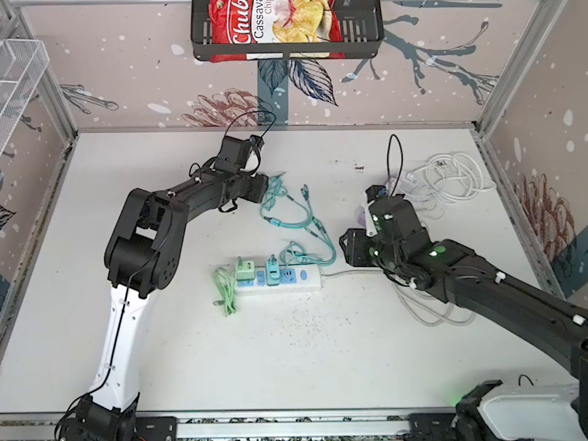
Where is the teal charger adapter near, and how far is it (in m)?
(273, 267), 0.881 m
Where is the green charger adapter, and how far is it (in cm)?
(246, 269), 88.1 cm
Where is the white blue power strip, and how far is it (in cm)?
(289, 276), 91.7 cm
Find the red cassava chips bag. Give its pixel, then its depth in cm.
(255, 18), 90.9 cm
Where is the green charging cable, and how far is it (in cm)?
(227, 285), 90.6 cm
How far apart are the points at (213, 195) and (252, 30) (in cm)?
36.6
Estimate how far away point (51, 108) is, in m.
1.20
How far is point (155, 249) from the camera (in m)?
0.61
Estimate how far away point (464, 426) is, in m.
0.66
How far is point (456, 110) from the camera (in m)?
1.25
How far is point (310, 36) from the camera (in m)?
0.91
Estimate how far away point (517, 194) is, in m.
1.14
